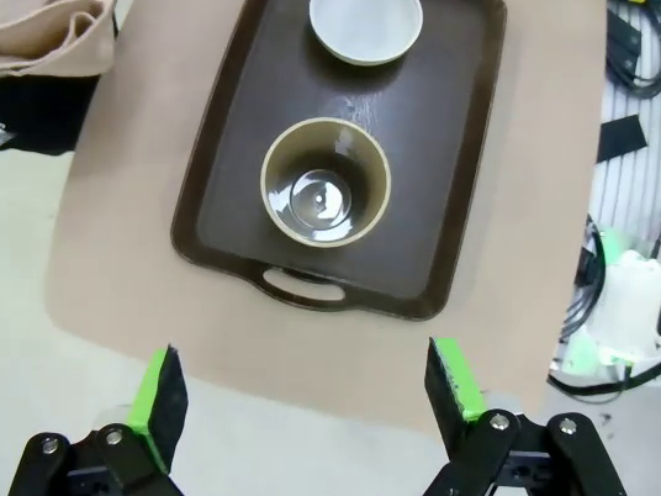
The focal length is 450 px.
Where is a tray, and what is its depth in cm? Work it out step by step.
Position in the image: (423, 103)
Edge pixels: (213, 91), (478, 158)
Size in pixels = sqrt((478 - 213)^2 + (158 - 91)^2) = 273 px
Actual size ≈ 28.5 cm
Depth = focal length * actual size / size in pixels = 450 * 28.5 / 273 = 47.0 cm
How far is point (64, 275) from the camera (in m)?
0.442
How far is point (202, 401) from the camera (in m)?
1.296
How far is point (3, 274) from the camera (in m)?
1.290
